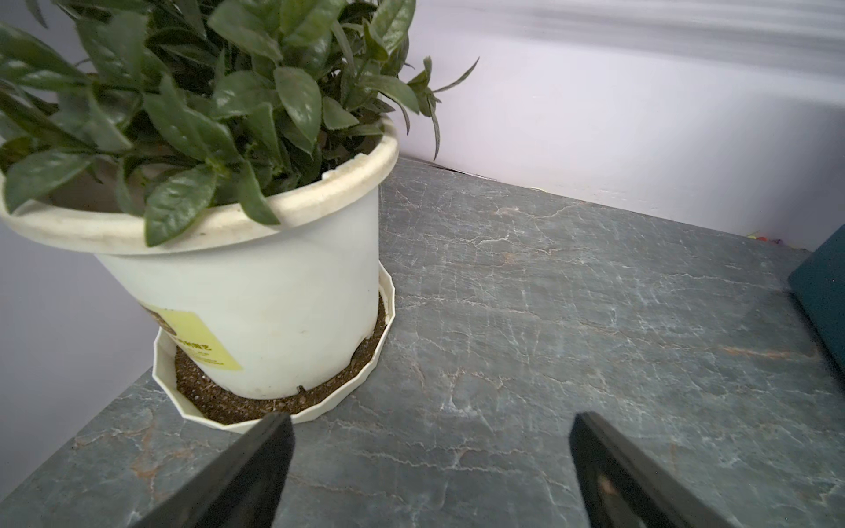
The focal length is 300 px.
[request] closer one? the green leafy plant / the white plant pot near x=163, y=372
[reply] the green leafy plant
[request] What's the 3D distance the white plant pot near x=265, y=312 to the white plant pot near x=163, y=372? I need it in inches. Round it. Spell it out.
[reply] five inches
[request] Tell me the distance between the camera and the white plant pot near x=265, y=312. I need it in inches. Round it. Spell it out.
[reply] six inches
